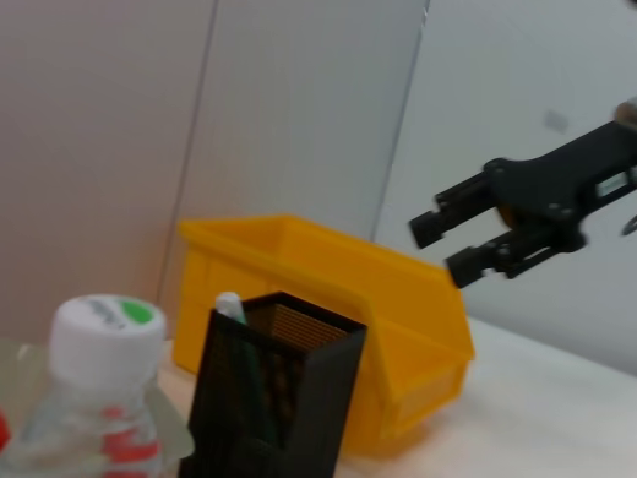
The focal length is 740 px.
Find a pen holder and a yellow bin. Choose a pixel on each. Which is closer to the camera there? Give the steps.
Pen holder: at (278, 373), depth ≈ 41.8 cm
Yellow bin: at (418, 354), depth ≈ 61.8 cm
Compare the depths: 41.8 < 61.8
Closer to the camera: pen holder
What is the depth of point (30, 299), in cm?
51.0
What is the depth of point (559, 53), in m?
0.889
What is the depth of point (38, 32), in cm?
46.1
